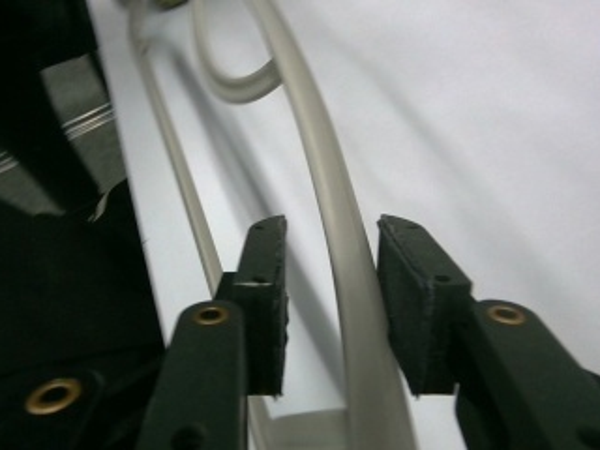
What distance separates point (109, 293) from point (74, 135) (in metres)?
1.50

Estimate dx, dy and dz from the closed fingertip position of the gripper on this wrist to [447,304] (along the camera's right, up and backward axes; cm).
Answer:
(1.8, -0.8, 4.0)

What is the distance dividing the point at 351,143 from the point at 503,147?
0.275 ft

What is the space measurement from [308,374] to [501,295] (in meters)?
0.09

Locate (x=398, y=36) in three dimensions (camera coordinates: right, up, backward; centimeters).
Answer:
(6.9, 13.3, -28.6)

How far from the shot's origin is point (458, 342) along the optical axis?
0.230 ft

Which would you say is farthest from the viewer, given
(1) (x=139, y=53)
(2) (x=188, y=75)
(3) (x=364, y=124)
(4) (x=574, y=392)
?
(1) (x=139, y=53)

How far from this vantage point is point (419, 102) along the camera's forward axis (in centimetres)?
25.1

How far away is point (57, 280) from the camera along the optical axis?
0.926 ft

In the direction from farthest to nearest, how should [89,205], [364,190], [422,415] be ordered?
[89,205], [364,190], [422,415]

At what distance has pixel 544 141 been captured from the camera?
22.0cm

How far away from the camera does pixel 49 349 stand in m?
0.25

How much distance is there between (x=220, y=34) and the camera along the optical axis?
0.33 m

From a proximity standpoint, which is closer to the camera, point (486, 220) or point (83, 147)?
point (486, 220)

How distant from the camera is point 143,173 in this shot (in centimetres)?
26.8

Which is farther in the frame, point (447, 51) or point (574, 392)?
point (447, 51)

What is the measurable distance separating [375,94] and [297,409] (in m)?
0.19

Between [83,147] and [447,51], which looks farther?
[83,147]

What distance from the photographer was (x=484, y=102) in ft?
0.79

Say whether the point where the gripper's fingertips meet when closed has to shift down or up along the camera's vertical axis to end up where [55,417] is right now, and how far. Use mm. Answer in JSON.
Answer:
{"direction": "down", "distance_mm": 19}

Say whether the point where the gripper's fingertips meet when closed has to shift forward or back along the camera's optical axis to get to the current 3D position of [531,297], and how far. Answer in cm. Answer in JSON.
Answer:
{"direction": "forward", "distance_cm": 6.9}

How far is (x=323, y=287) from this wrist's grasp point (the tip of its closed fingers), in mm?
93

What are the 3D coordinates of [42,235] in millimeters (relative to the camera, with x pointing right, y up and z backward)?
(-199, -8, -311)

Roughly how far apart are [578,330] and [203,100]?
0.852 ft

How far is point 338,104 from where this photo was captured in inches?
10.41

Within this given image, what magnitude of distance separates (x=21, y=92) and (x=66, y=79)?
5.062 feet

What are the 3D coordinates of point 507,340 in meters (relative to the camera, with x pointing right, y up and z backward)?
(0.032, -0.018, -0.063)
